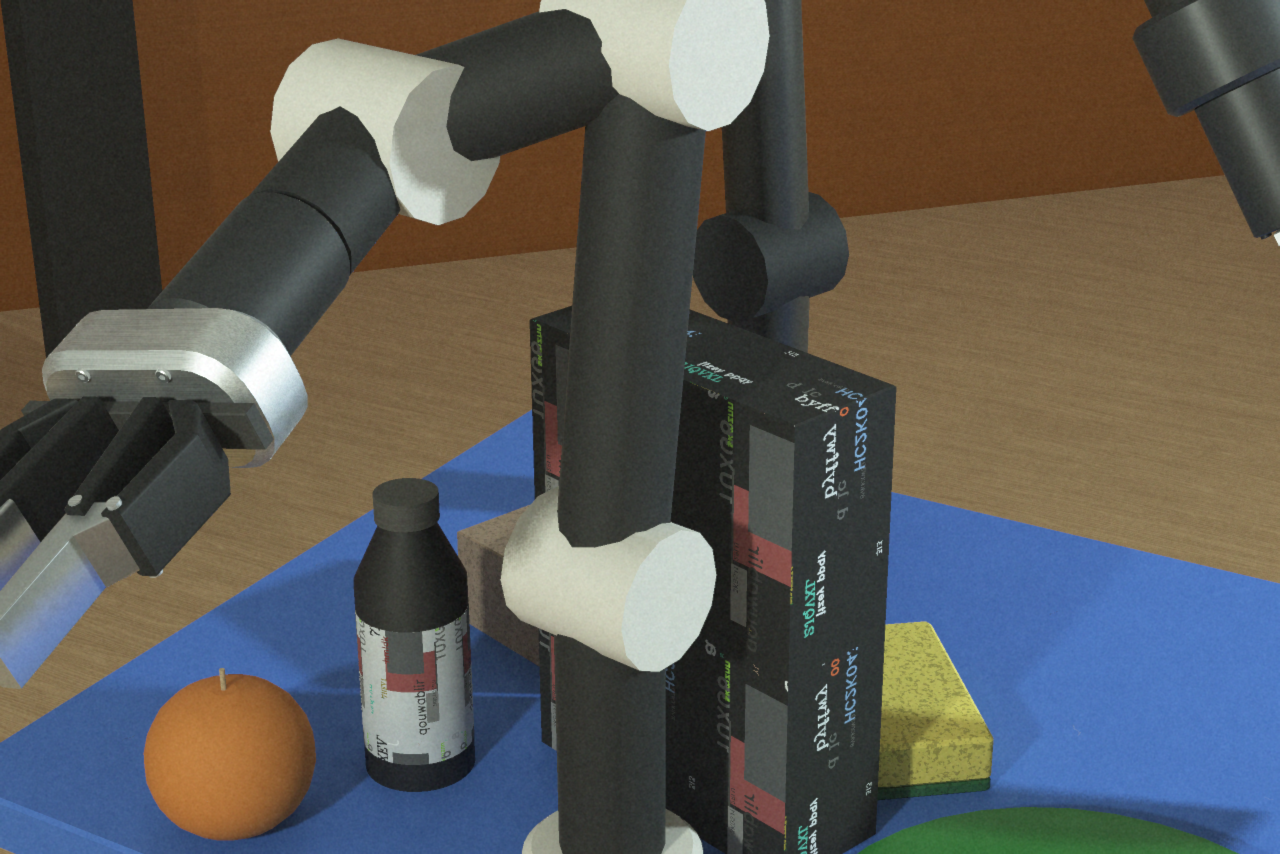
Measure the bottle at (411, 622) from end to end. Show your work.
Physical span ~ 15.0 cm
Edges: (405, 478), (420, 791)
Apparent span = sqrt((420 - 405)**2 + (791 - 478)**2) = 313 px
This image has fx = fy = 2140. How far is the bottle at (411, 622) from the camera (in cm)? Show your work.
Distance = focal length * physical span / apparent span = 2140 * 15.0 / 313 = 102.6 cm
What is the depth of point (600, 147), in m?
0.786
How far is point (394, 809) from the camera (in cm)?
99.2
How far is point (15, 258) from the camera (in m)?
3.805
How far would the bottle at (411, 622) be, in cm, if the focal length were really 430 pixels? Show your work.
Distance = focal length * physical span / apparent span = 430 * 15.0 / 313 = 20.6 cm
